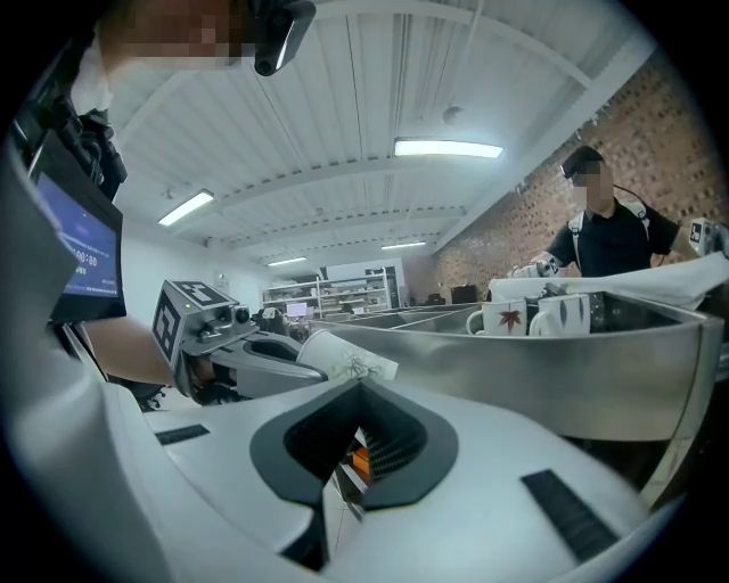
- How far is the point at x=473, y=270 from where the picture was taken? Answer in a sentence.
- That's 2.62 m.
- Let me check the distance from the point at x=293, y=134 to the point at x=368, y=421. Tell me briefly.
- 2.11 m
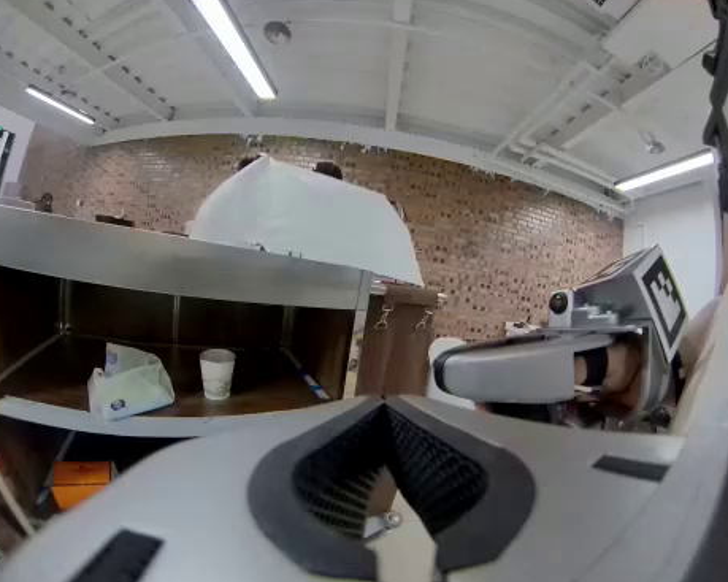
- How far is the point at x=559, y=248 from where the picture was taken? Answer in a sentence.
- That's 2.62 m.
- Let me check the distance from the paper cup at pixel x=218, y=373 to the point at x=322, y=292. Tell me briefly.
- 0.28 m
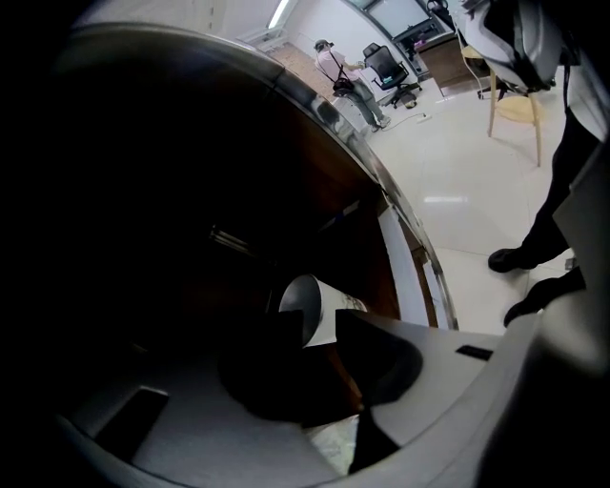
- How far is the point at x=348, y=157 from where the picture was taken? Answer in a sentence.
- That's 0.21 m.
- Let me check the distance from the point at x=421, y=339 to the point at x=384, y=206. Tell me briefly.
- 0.18 m
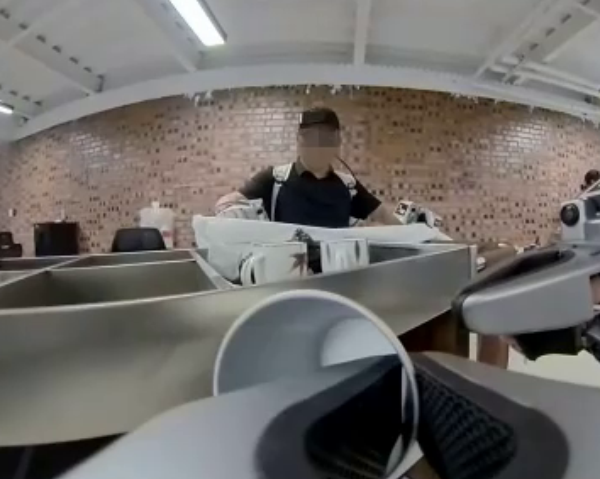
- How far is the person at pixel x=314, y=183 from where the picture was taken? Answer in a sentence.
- That's 1.03 m.
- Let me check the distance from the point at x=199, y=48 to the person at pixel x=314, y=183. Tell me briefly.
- 2.05 m
